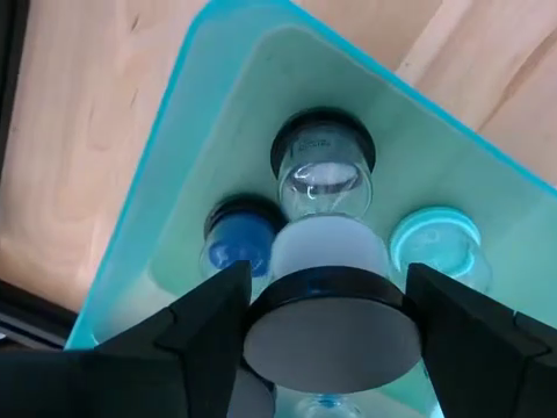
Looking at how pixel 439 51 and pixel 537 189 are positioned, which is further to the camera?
pixel 537 189

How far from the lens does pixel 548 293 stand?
0.654ft

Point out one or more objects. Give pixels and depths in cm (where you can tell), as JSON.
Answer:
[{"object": "black cap", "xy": [323, 117], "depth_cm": 16.1}, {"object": "black band", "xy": [324, 319]}]

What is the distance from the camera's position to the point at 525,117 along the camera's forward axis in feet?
0.519

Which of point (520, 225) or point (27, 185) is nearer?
point (520, 225)

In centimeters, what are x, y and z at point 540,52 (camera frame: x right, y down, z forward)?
(10.5, -6.3, 14.6)

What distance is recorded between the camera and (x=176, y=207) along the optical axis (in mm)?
199

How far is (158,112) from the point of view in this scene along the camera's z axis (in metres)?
0.171

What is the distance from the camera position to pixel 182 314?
2.84 inches

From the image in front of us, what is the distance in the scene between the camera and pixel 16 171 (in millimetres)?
200

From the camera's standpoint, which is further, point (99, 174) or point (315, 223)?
point (99, 174)

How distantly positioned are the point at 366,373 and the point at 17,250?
222mm

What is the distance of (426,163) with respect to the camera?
0.173 m

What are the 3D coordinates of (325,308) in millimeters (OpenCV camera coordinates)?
(11, 22, 83)

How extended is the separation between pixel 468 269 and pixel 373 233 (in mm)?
110

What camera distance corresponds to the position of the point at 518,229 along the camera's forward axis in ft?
0.601

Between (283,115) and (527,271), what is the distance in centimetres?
15.3

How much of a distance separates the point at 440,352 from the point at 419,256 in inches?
4.45
